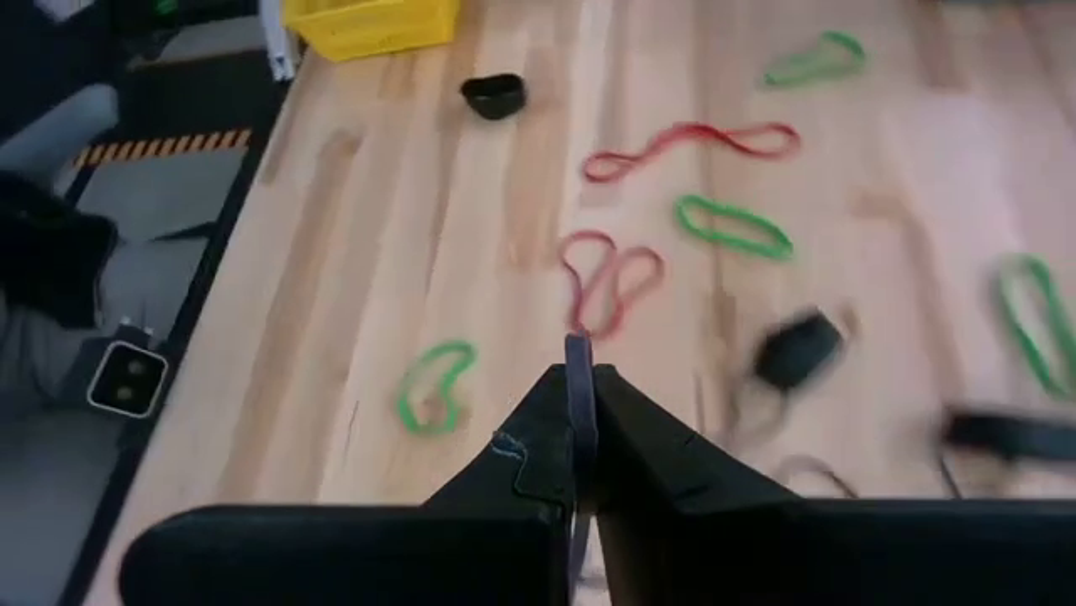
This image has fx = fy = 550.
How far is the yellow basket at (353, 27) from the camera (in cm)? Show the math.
Real size ≈ 13.6 cm
Edge pixels: (296, 30), (453, 30)
Size in pixels = 453 - 296 = 157 px
Distance from the camera = focal length × real size / size in pixels = 550 × 13.6 / 157 = 47.6 cm
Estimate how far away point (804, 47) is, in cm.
39.1
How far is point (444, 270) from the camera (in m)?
0.38
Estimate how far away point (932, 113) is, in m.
0.34
